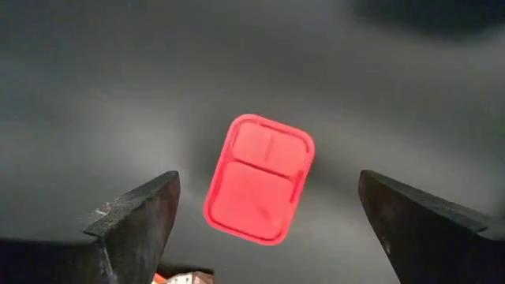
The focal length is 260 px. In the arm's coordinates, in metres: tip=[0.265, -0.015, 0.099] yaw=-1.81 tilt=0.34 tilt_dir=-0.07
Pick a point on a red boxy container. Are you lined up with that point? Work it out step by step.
Red boxy container: pixel (267, 153)
Spot straight below the gripper: (273, 170)
Offset right in the image ≈ -0.005 m
Offset up in the image ≈ 0.010 m
Image right, in the arm's axes = (cos(yaw), sin(yaw)) = (cos(-1.81), sin(-1.81)) = (-0.237, -0.972)
Image up, in the arm's axes = (-sin(yaw), cos(yaw)) = (0.972, -0.237)
Move = offset right × image right + offset up × image up = -0.005 × (-0.237, -0.972) + 0.010 × (0.972, -0.237) = (0.011, 0.002) m
Goal = tip + move = (0.265, -0.015) + (0.011, 0.002) = (0.276, -0.013) m
Length of the move = √(0.011² + 0.002²) = 0.011 m
Lined up (within 0.02 m)? 0.011 < 0.02, so yes
